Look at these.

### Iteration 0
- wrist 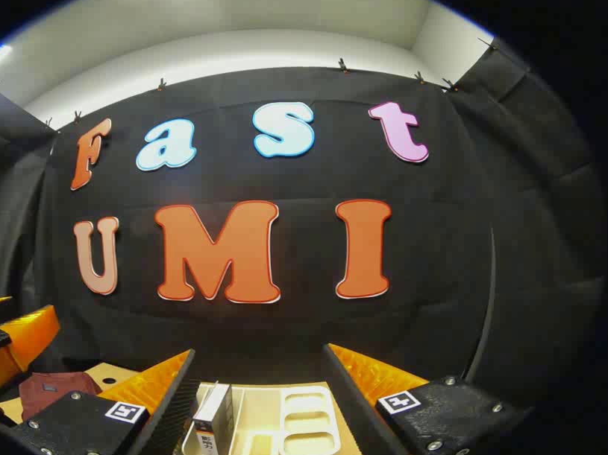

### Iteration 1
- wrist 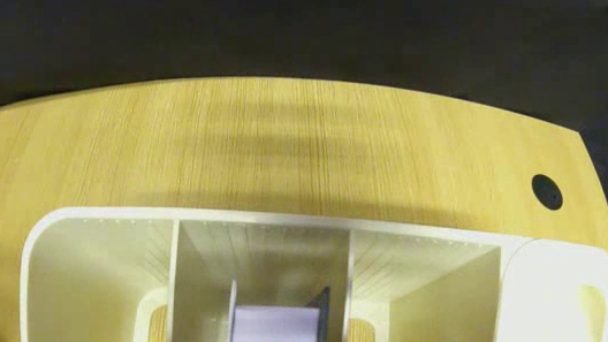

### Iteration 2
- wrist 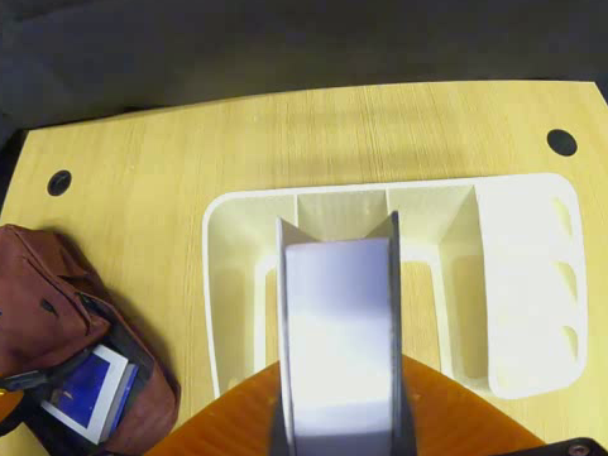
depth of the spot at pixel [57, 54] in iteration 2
415 millimeters
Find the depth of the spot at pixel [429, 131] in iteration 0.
714 millimeters
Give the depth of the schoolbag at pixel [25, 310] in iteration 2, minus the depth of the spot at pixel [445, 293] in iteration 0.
-190 millimeters
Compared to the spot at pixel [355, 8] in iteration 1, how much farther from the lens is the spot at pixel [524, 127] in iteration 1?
203 millimeters
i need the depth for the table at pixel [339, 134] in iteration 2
604 millimeters
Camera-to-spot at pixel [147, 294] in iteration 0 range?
565 millimeters
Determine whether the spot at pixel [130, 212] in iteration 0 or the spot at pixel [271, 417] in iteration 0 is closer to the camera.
The spot at pixel [271, 417] in iteration 0
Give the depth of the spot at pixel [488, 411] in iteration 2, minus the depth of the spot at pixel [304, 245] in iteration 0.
-519 millimeters
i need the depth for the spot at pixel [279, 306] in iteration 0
599 millimeters
